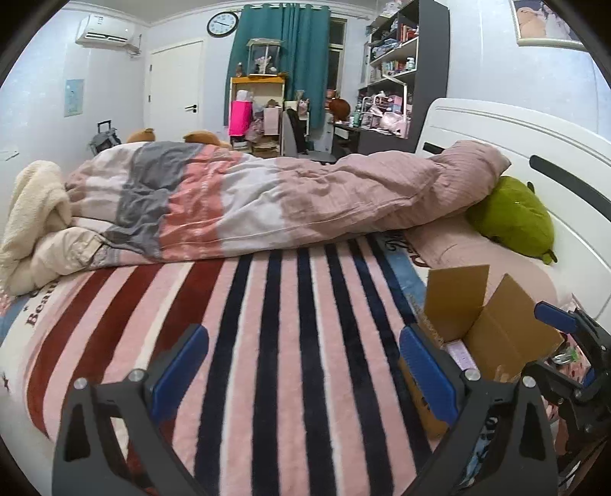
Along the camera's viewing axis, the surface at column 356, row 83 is 2.28m out.
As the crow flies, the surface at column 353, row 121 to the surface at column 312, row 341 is 1.74m.
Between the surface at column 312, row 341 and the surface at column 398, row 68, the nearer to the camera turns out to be the surface at column 312, row 341.
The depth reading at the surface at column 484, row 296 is 0.29m.
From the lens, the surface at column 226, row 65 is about 2.05m away.
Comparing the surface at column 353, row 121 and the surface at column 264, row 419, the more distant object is the surface at column 353, row 121.
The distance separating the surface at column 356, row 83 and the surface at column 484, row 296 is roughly 3.02m.
